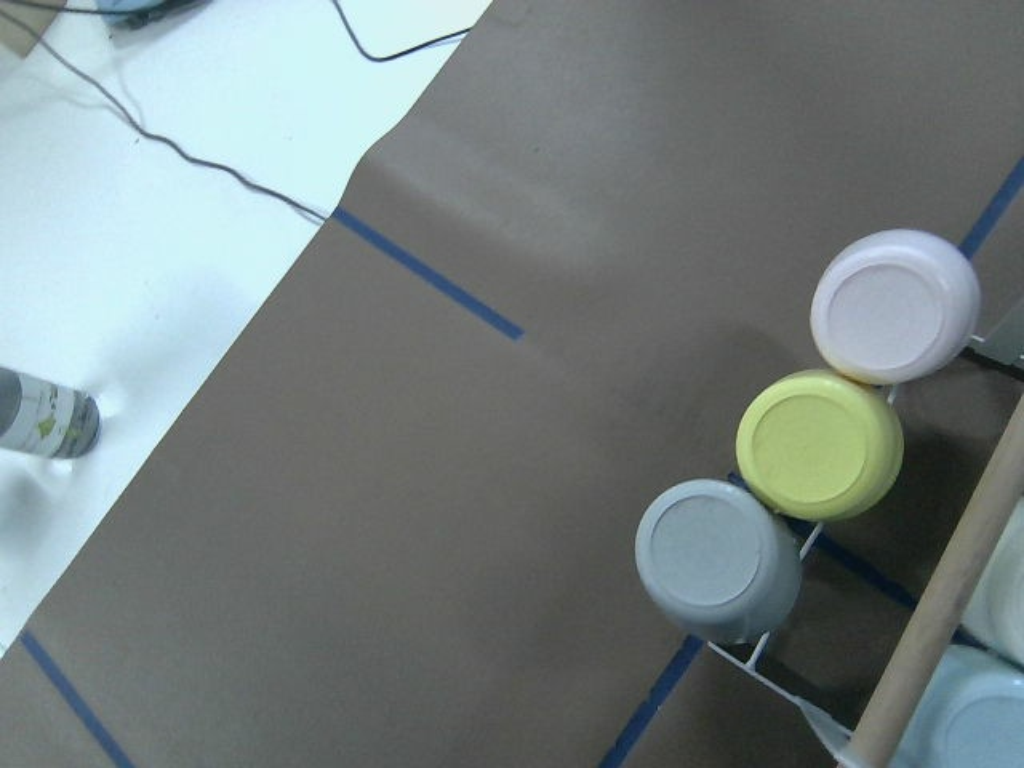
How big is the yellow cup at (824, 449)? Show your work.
Physical span ≈ 6.5 cm
Edges: (744, 414), (893, 480)
Span in pixels = √((893 - 744)² + (480 - 414)²) = 163 px
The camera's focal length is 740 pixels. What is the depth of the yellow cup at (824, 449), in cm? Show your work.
Depth = focal length · physical span / span in pixels = 740 · 6.5 / 163 = 29.5 cm
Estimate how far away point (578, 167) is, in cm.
54.2
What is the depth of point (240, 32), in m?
0.811
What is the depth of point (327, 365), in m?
0.555
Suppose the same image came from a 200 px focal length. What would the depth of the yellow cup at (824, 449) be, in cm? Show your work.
Depth = focal length · physical span / span in pixels = 200 · 6.5 / 163 = 8.0 cm
